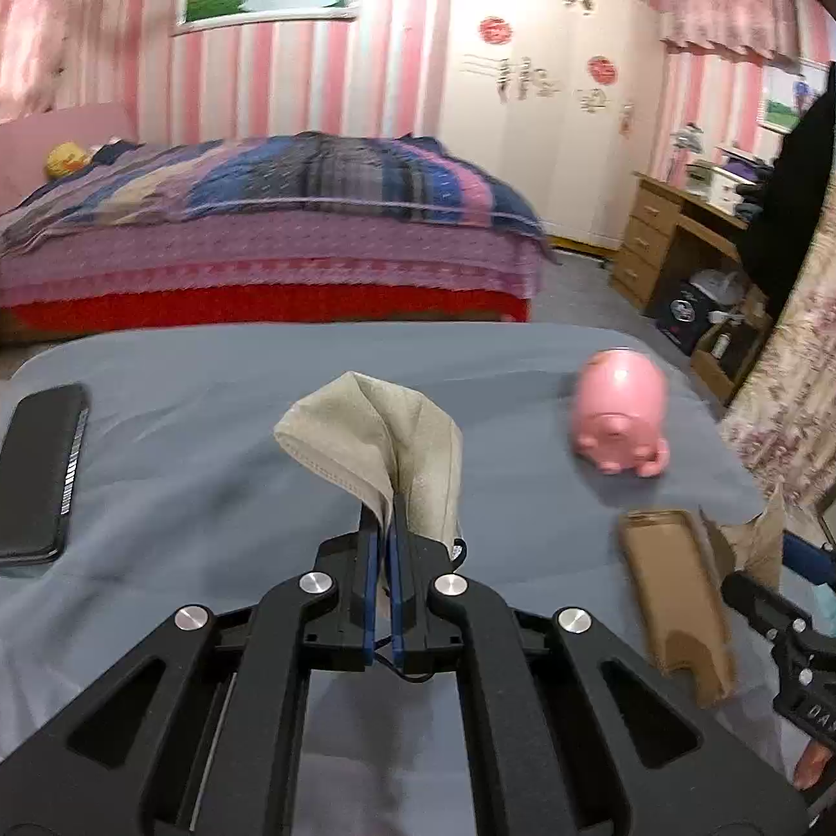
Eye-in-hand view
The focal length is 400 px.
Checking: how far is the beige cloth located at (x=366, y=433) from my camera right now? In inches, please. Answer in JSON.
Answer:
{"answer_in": 5.0}
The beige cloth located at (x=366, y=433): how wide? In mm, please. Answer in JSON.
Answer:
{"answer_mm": 61}
